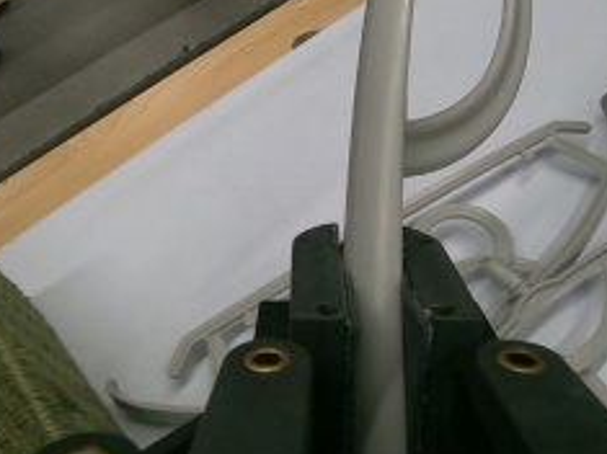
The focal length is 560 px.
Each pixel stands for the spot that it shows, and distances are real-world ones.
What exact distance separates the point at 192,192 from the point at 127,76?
1.269 metres

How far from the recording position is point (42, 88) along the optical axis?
5.211 ft

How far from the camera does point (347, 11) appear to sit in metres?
0.588

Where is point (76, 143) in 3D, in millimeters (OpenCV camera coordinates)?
(-210, -77, 519)

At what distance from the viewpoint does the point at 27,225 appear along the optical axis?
0.456m

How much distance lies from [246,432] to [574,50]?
0.522 meters

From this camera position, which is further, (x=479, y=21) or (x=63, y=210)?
(x=479, y=21)

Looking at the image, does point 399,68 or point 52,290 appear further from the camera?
point 52,290

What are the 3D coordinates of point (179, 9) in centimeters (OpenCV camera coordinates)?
(-38.5, -67.7, 175.3)

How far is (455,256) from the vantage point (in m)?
0.372

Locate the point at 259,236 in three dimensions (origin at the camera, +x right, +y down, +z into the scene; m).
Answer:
(-0.032, 0.007, 0.403)

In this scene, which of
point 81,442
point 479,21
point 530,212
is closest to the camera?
point 81,442

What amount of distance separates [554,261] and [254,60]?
0.346 m

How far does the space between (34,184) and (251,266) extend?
231mm

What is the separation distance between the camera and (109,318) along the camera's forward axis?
0.375 m

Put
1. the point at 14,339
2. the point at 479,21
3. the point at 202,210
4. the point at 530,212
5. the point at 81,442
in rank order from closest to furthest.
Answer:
the point at 81,442
the point at 14,339
the point at 530,212
the point at 202,210
the point at 479,21

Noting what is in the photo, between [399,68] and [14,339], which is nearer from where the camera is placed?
[399,68]

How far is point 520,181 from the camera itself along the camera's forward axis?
0.407 meters

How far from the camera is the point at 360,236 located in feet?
0.303

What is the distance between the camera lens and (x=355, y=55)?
20.45 inches

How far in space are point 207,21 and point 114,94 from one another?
377 mm

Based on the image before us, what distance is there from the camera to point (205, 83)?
0.546 meters

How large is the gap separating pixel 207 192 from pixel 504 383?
0.385 m
